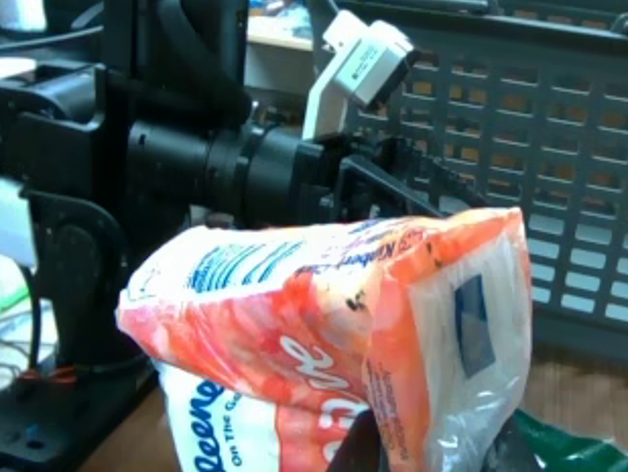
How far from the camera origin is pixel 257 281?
0.098 m

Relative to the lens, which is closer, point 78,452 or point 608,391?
point 78,452

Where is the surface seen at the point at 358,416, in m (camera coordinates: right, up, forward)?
(0.006, -0.024, 0.091)

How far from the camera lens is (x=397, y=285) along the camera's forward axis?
76 millimetres

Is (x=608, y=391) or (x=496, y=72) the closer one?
(x=496, y=72)

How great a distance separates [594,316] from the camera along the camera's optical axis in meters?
0.508

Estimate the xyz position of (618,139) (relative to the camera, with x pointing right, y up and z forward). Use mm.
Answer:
(209, 66, 423)

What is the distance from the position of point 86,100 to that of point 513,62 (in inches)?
10.44

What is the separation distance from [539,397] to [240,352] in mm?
440

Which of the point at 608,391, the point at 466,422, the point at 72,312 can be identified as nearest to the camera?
the point at 466,422

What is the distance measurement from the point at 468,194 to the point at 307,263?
1.056 ft

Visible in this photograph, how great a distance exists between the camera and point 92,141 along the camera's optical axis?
0.377 metres

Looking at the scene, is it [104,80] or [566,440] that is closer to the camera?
[104,80]

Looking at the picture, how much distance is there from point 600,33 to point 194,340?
376 millimetres

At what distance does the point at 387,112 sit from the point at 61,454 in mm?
302

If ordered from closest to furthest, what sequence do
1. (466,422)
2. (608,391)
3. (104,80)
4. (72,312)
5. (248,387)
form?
(466,422) → (248,387) → (104,80) → (72,312) → (608,391)

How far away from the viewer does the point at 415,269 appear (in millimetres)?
79

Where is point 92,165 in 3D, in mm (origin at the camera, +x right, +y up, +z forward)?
(-117, 39, 384)

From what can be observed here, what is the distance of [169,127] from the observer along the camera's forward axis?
0.378 m

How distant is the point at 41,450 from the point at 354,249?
0.391 m

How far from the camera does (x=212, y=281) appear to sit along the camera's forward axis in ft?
0.352

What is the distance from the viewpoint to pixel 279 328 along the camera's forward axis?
0.095 metres

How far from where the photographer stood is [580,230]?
0.480 meters
